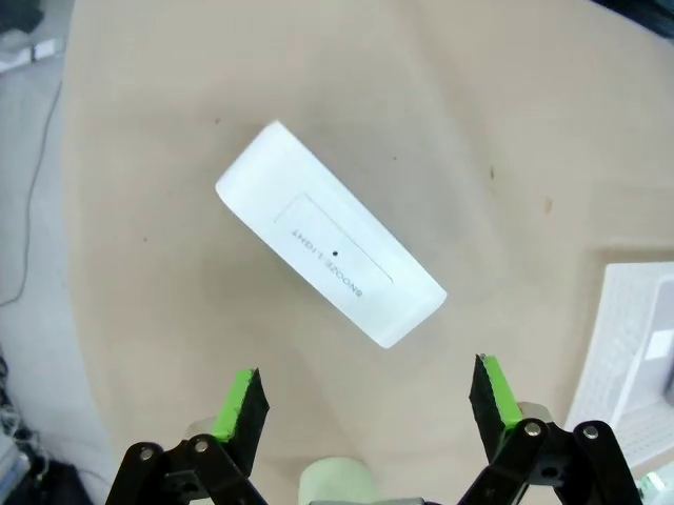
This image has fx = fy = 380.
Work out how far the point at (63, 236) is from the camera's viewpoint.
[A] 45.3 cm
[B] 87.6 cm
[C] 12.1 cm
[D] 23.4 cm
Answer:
D
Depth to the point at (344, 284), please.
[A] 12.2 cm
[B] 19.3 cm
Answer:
B
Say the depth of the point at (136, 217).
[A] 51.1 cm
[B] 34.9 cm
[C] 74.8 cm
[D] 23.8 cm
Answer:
D
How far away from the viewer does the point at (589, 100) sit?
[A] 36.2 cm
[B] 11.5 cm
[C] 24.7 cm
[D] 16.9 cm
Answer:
C
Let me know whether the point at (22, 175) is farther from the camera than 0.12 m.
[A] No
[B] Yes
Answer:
B
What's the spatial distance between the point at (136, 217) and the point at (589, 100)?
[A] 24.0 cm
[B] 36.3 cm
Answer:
B
